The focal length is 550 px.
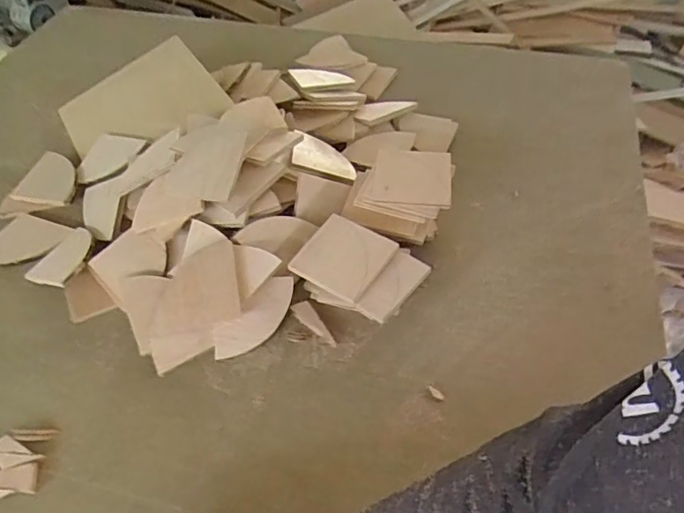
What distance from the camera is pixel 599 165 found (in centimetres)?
82.1

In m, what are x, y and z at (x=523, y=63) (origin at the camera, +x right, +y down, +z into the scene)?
(0.320, -0.342, 0.980)

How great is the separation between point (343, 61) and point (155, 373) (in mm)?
682

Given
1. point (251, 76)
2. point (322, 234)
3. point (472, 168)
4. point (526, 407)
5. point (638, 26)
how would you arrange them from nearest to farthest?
point (526, 407), point (322, 234), point (472, 168), point (251, 76), point (638, 26)

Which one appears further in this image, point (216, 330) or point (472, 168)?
point (472, 168)

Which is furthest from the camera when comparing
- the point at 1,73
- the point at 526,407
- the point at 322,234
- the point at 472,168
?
the point at 1,73

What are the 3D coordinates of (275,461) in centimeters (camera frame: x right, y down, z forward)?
(-7.0, 21.5, 58.1)

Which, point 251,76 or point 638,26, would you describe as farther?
point 638,26

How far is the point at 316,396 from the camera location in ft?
2.05

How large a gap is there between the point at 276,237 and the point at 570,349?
0.38 metres

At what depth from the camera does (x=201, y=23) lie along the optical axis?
1.13 metres

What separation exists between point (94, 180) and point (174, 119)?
0.492 ft

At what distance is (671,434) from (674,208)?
4.389 ft

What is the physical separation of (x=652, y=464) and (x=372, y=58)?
38.68 inches

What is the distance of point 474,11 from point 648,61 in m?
0.52

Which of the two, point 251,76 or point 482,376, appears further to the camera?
point 251,76

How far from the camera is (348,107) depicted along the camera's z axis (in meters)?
0.91

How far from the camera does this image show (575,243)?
0.75 metres

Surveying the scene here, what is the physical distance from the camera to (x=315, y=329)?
2.229ft

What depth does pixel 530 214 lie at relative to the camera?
2.555 ft

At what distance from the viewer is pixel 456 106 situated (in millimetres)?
970

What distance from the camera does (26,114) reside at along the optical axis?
3.160ft

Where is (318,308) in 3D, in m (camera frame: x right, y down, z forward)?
(-0.029, 0.063, 0.680)
